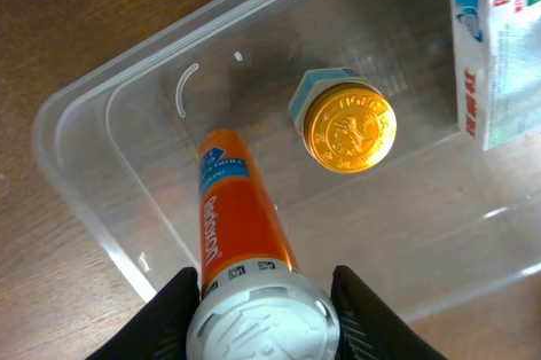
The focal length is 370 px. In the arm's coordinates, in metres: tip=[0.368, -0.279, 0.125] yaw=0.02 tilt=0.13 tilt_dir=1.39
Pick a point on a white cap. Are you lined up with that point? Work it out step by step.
White cap: pixel (264, 318)
Where the gripper would land: (262, 138)
Gap right in the picture: about -0.002 m
Gap up in the picture: about 0.010 m (measured in the arm's xy plane; from this camera angle, the point appears below the landing spot)
Picture right, in the arm's axes = (cos(yaw), sin(yaw)) = (cos(0.02), sin(0.02)) = (1.000, 0.020)
Picture up, in the arm's axes = (-sin(yaw), cos(yaw)) = (-0.020, 1.000)
Move = gap right * picture right + gap up * picture up = -0.002 * (1.000, 0.020) + 0.010 * (-0.020, 1.000) = (-0.002, 0.010) m
Target = tip + move = (0.368, -0.279) + (-0.002, 0.010) = (0.366, -0.269) m
Length of the move = sqrt((-0.002)^2 + 0.010^2) = 0.010 m
Lined up (within 0.02 m)? 0.010 < 0.02, so yes
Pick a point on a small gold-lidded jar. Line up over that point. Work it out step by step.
Small gold-lidded jar: pixel (345, 117)
Where the gripper would land: (262, 138)
Gap right in the picture: about 0.034 m
Gap up in the picture: about 0.027 m
Picture right, in the arm's axes = (cos(yaw), sin(yaw)) = (cos(0.02), sin(0.02)) = (1.000, 0.020)
Picture up, in the arm's axes = (-sin(yaw), cos(yaw)) = (-0.020, 1.000)
Move = gap right * picture right + gap up * picture up = 0.034 * (1.000, 0.020) + 0.027 * (-0.020, 1.000) = (0.033, 0.028) m
Target = tip + move = (0.368, -0.279) + (0.033, 0.028) = (0.401, -0.251) m
Length of the move = sqrt(0.033^2 + 0.028^2) = 0.043 m
Lined up before moving (within 0.02 m)? 0.043 >= 0.02, so no
